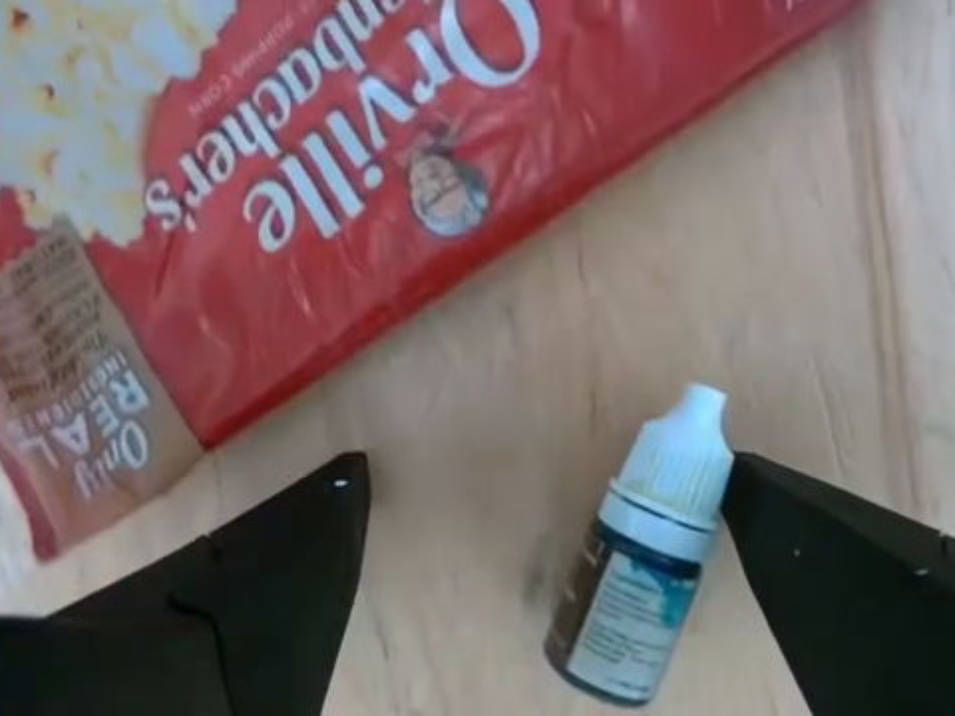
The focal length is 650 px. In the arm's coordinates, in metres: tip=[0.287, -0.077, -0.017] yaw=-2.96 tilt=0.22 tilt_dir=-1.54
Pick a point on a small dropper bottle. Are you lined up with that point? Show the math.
Small dropper bottle: pixel (643, 567)
Spot straight below the gripper: (545, 477)
Gap right in the picture ~ 0.012 m
Gap up in the picture ~ -0.008 m
Picture right, in the arm's axes = (cos(yaw), sin(yaw)) = (cos(-2.96), sin(-2.96)) = (-0.984, -0.181)
Picture up, in the arm's axes = (-sin(yaw), cos(yaw)) = (0.181, -0.984)
Move = gap right * picture right + gap up * picture up = 0.012 * (-0.984, -0.181) + (-0.008) * (0.181, -0.984) = (-0.013, 0.006) m
Target = tip + move = (0.287, -0.077) + (-0.013, 0.006) = (0.274, -0.071) m
Distance to move = sqrt((-0.013)**2 + 0.006**2) = 0.014 m
Lined up (within 0.02 m)? 0.014 < 0.02, so yes
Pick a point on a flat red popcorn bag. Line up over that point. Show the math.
Flat red popcorn bag: pixel (243, 179)
Spot straight below the gripper: (545, 477)
Gap right in the picture ~ -0.041 m
Gap up in the picture ~ 0.046 m
Picture right, in the arm's axes = (cos(yaw), sin(yaw)) = (cos(-2.96), sin(-2.96)) = (-0.984, -0.181)
Picture up, in the arm's axes = (-sin(yaw), cos(yaw)) = (0.181, -0.984)
Move = gap right * picture right + gap up * picture up = -0.041 * (-0.984, -0.181) + 0.046 * (0.181, -0.984) = (0.049, -0.038) m
Target = tip + move = (0.287, -0.077) + (0.049, -0.038) = (0.336, -0.115) m
Distance to move = sqrt(0.049**2 + (-0.038)**2) = 0.062 m
Lined up to begin with (within 0.02 m)? 0.062 >= 0.02, so no
